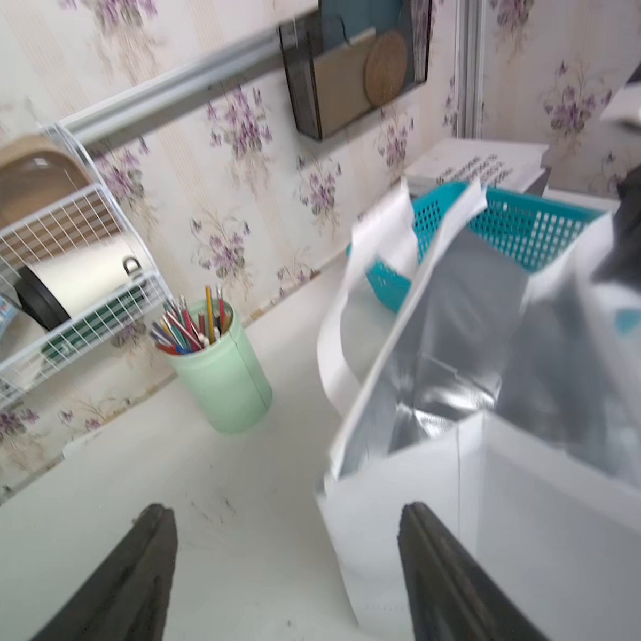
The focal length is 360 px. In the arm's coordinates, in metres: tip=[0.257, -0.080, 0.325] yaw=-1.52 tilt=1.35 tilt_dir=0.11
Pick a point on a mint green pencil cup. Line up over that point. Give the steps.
Mint green pencil cup: pixel (219, 372)
Spot straight below the gripper: below the image
Error right in the image ≈ -0.142 m
Error up in the image ≈ 0.260 m
Image right, in the arm's axes = (cos(yaw), sin(yaw)) = (cos(-1.52), sin(-1.52)) = (0.051, -0.999)
Image up, in the arm's axes = (-sin(yaw), cos(yaw)) = (0.999, 0.051)
Move = error right · image right + error up · image up = -0.142 · (0.051, -0.999) + 0.260 · (0.999, 0.051) = (0.252, 0.155) m
New position = tip + move = (0.257, -0.080) + (0.252, 0.155) = (0.509, 0.075) m
Length of the move = √(0.252² + 0.155²) = 0.296 m
Lined up to begin with (within 0.02 m)? 0.296 ≥ 0.02, so no
